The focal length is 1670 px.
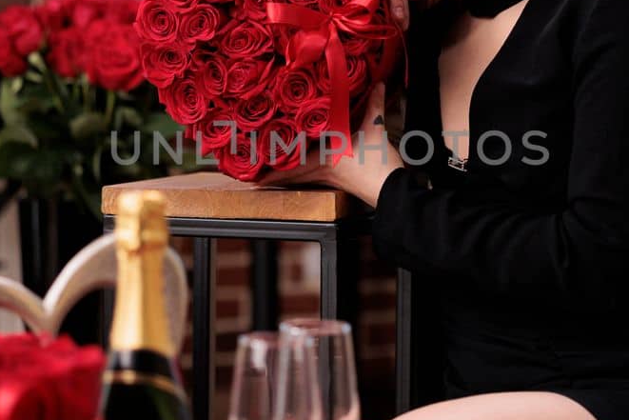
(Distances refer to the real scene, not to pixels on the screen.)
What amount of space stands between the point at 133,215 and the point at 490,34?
0.85 metres

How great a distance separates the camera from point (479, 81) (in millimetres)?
1592

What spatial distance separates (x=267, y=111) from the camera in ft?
4.96

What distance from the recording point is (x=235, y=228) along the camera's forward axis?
5.13ft

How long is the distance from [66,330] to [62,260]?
0.16 m

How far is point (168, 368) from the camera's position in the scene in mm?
897

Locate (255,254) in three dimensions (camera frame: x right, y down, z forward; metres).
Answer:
(-0.12, 0.09, 3.37)

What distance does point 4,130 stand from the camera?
260 cm

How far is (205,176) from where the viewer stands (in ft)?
5.75

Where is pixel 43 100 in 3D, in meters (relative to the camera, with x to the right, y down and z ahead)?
(-0.42, -0.17, 2.56)

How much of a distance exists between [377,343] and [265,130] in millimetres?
2829

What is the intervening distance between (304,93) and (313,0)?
0.08 metres

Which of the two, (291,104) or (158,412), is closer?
(158,412)

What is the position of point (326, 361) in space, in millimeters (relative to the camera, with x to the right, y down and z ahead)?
(7, 87, 964)

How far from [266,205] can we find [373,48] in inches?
7.0

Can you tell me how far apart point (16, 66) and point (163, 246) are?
68.9 inches

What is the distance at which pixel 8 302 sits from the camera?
89cm

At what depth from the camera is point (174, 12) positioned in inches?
59.2

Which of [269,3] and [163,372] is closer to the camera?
[163,372]

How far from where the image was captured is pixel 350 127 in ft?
5.04

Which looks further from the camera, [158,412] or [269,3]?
[269,3]
